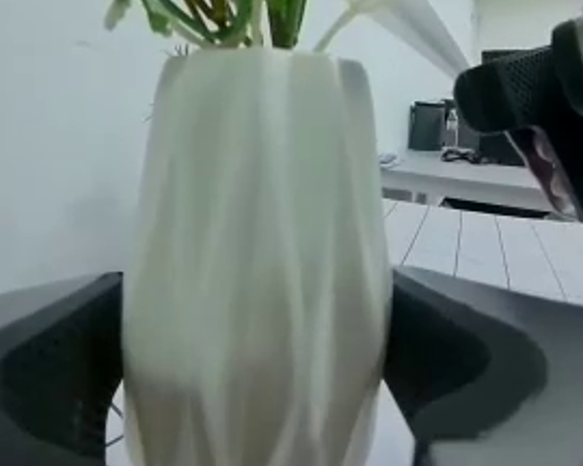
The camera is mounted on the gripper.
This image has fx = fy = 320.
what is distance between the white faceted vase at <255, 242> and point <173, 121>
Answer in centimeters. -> 3.4 centimetres
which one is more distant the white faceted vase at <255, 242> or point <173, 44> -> point <173, 44>
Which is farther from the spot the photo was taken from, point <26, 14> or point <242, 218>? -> point <26, 14>
